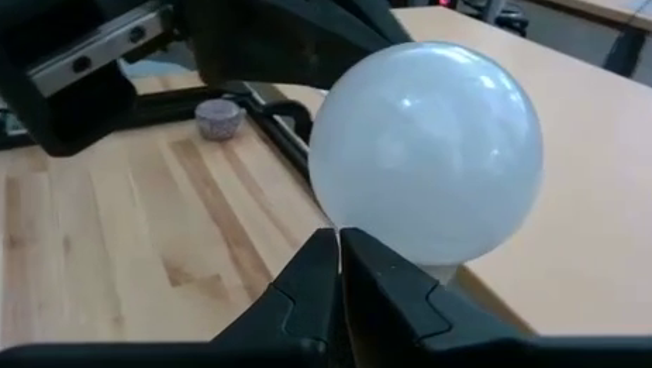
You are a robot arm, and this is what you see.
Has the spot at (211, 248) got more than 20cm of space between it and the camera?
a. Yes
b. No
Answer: a. Yes
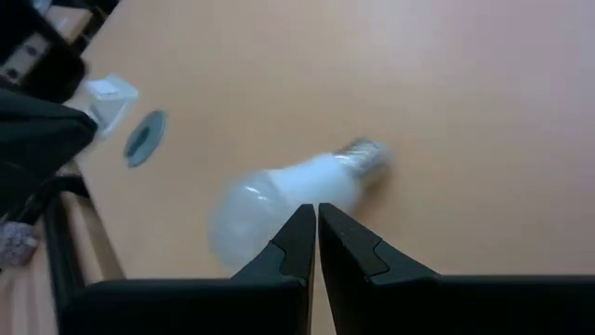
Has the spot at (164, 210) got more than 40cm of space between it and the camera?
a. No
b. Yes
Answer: a. No
